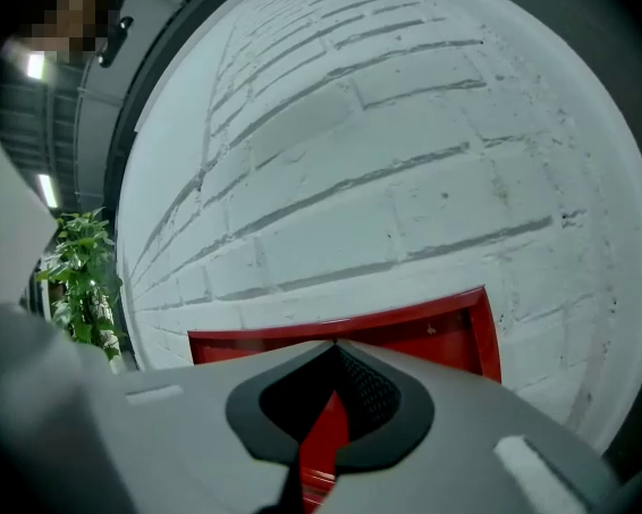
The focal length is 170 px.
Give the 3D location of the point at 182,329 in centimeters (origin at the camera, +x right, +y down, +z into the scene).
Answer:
(-28.5, 14.5, 28.5)

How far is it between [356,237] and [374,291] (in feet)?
0.132

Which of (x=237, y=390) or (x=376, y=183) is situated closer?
(x=237, y=390)

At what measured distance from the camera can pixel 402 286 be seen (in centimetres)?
10.7

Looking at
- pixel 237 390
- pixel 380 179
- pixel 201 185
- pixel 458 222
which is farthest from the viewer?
pixel 201 185

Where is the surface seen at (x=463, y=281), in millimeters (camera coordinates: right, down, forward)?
(90, 16, 88)

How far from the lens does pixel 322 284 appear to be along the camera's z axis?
13.4 cm

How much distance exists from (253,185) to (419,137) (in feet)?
0.517

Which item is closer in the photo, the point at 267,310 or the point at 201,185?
the point at 267,310

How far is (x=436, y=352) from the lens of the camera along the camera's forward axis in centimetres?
9.2

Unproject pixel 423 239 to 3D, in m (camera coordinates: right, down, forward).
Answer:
(0.066, -0.011, 0.099)

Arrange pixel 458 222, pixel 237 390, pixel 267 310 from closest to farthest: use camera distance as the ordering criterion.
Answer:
pixel 237 390 < pixel 458 222 < pixel 267 310

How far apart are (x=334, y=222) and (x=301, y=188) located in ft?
0.145

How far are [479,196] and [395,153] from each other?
0.211 ft

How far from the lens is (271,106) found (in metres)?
0.160

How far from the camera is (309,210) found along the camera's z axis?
0.452 ft

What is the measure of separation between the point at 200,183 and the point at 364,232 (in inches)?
10.22

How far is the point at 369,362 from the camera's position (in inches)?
2.93

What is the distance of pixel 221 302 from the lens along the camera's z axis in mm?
202

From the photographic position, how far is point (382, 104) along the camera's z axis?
0.106 m

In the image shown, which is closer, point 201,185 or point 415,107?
point 415,107

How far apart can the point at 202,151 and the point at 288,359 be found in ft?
1.026

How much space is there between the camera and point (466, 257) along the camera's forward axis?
87mm
